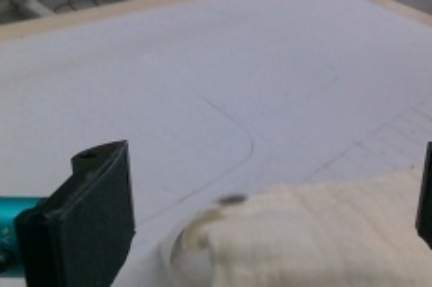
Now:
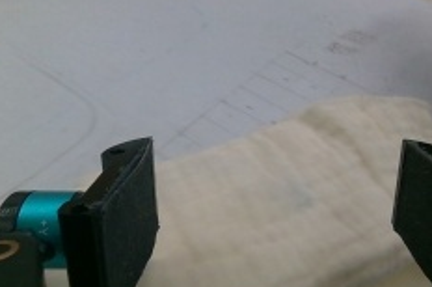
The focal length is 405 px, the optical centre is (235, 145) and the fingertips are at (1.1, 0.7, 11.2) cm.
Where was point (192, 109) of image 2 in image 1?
[333, 147]
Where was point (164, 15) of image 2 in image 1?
[301, 66]
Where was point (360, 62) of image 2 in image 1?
out of view
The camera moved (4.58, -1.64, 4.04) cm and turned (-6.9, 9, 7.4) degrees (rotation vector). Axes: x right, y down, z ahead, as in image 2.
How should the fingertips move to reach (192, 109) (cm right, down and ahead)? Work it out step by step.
In image 1: (333, 147)
Lens distortion: small
With the camera's turn undone = (333, 147) rotated by (6.9, -9, -7.4) degrees = (265, 90)
Parallax in x = 265 - 192 = 73 px
Pixels from centre = 265 - 235 = 30 px
Depth = (focal length * move right - pixels from centre * move ahead) / parallax = (405 * 4.58 - 30 * 4.04) / 73 = (1854.9 - 121.2) / 73 = 1733.7 / 73 = 23.7 cm
Right of the camera = (x - centre x) * depth / focal length = (192 - 235) * 23.7 / 405 = -2.5 cm
Down from the camera = (y - centre y) * depth / focal length = (109 - 145) * 23.7 / 405 = -2.1 cm
From the fingertips = (right, down, depth) - fingertips = (-2.5, -2.1, 23.7) - (1.1, 0.7, 11.2) = (-3.6, -2.8, 12.5) cm
Would closing now pinch that exact spot? no
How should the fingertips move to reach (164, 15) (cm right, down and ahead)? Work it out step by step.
In image 1: (301, 66)
Lens distortion: small
With the camera's turn undone = (301, 66) rotated by (6.9, -9, -7.4) degrees = (224, 11)
Parallax in x = 224 - 164 = 60 px
Pixels from centre = 224 - 235 = -11 px
Depth = (focal length * move right - pixels from centre * move ahead) / parallax = (405 * 4.58 - (-11) * 4.04) / 60 = (1854.9 - (-44.44)) / 60 = 1899.34 / 60 = 31.7 cm
Right of the camera = (x - centre x) * depth / focal length = (164 - 235) * 31.7 / 405 = -5.6 cm
Down from the camera = (y - centre y) * depth / focal length = (15 - 145) * 31.7 / 405 = -10.2 cm
From the fingertips = (right, down, depth) - fingertips = (-5.6, -10.2, 31.7) - (1.1, 0.7, 11.2) = (-6.7, -10.9, 20.5) cm
Would closing now pinch that exact spot? no
